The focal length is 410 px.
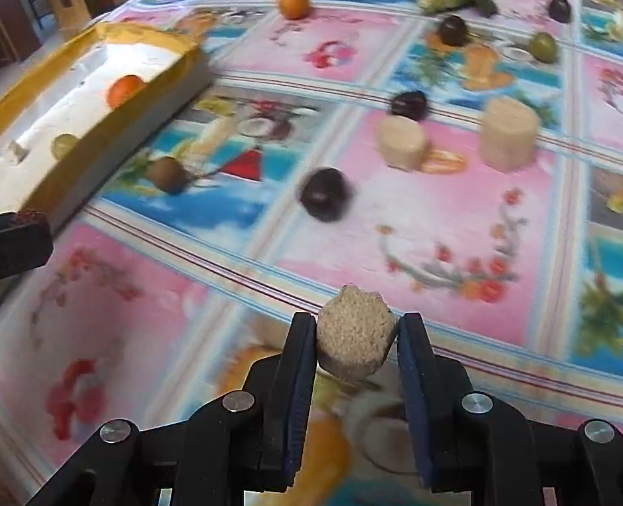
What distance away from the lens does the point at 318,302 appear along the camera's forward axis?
185 mm

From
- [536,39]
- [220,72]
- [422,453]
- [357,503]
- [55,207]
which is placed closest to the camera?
[422,453]

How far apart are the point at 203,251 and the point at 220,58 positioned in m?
0.21

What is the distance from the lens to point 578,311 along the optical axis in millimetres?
156

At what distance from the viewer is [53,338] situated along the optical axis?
0.644 feet

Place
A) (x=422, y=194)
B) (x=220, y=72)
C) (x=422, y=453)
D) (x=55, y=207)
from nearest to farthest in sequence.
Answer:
1. (x=422, y=453)
2. (x=422, y=194)
3. (x=55, y=207)
4. (x=220, y=72)

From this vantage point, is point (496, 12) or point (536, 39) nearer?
point (536, 39)

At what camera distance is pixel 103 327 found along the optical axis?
0.20 m

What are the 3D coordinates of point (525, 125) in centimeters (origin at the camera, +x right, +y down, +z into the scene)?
(11.0, -6.5, 18.3)

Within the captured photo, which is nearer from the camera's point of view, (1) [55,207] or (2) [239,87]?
(1) [55,207]

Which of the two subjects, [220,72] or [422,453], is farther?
[220,72]

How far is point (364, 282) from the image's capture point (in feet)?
0.61

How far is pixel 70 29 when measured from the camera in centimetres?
186.1

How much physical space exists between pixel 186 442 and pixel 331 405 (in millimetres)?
98

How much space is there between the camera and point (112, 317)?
0.20 metres

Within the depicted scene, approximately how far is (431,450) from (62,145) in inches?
12.56

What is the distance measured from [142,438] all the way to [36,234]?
0.12 m

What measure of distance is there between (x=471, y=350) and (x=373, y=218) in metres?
0.08

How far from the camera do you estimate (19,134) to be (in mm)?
326

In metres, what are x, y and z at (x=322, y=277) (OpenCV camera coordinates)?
(0.005, 0.011, 0.192)

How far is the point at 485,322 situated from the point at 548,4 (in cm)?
33.7

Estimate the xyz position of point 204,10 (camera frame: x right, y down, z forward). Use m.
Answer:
(-0.135, -0.283, 0.412)

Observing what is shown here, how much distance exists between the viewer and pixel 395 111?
23.0 cm
